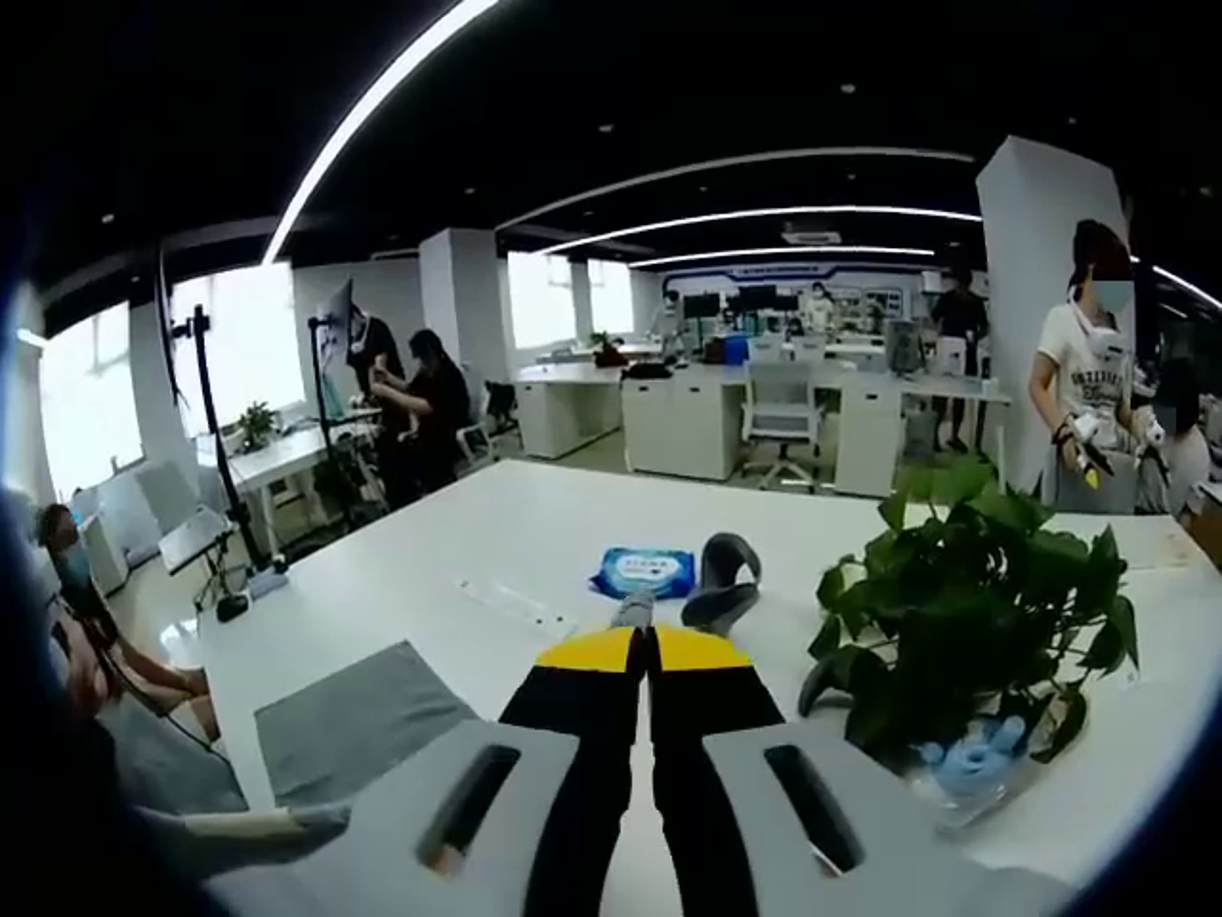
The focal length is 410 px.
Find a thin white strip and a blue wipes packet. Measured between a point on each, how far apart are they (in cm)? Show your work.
Thin white strip: pixel (829, 209), depth ~ 387.8 cm
Blue wipes packet: pixel (631, 572), depth ~ 67.1 cm
Offset across the image ~ 389.7 cm
Depth offset = 387.8 - 67.1 = 320.7 cm
Total distance = sqrt(offset across the image**2 + depth offset**2) = sqrt(389.7**2 + 320.7**2) = 504.7 cm
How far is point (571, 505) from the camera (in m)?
1.003
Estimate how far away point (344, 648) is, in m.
0.487
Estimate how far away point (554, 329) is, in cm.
586.6
